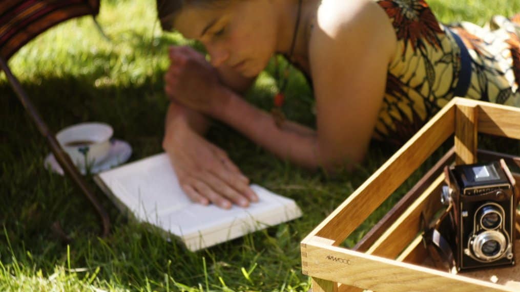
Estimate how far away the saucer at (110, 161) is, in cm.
279.5
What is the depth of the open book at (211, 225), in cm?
256.0
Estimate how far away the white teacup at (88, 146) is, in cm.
280.3
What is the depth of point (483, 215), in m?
2.275
